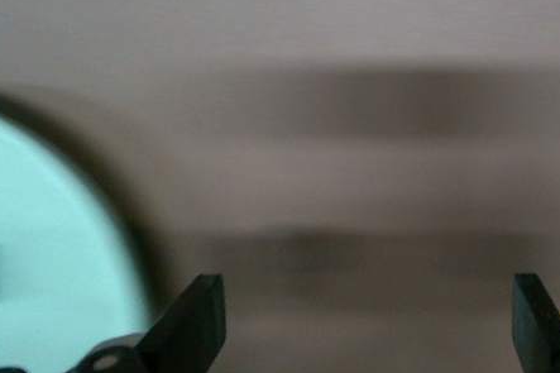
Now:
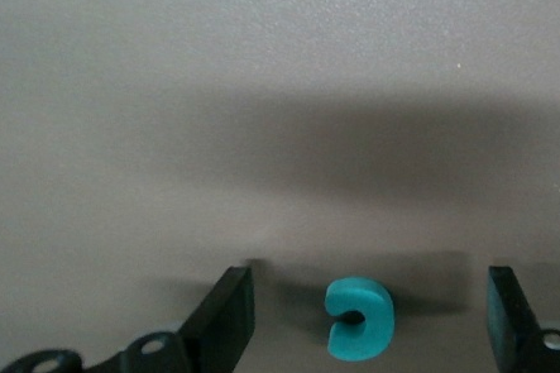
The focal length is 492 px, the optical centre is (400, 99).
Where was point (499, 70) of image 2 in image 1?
out of view
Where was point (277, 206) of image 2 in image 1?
out of view
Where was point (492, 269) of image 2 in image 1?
on the gripper
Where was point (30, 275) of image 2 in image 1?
out of view
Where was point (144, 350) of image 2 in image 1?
on the gripper
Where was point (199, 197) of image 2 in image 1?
out of view
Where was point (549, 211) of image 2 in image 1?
out of view
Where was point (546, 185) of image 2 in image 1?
out of view
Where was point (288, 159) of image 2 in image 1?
out of view
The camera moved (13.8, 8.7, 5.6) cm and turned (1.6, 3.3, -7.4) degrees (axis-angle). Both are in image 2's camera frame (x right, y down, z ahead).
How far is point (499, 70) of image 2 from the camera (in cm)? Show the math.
Match in image 1: out of view, so can't triangulate
Estimated depth ≈ 15.3 cm
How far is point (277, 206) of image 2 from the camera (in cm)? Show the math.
Match in image 1: out of view, so can't triangulate
Estimated depth ≈ 15.6 cm
